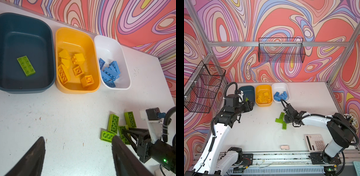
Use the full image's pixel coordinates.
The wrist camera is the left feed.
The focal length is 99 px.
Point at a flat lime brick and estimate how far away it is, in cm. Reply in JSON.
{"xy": [26, 65], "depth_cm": 33.2}
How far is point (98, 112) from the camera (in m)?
0.397
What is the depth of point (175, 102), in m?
0.687
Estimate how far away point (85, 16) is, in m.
0.492
